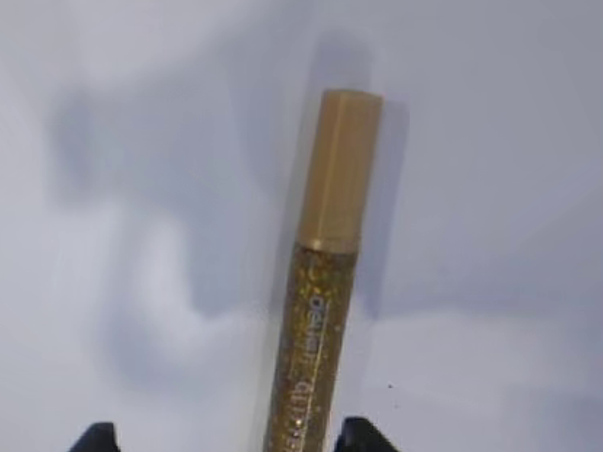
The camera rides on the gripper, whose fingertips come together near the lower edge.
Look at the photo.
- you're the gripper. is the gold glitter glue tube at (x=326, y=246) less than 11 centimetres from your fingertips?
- Yes.
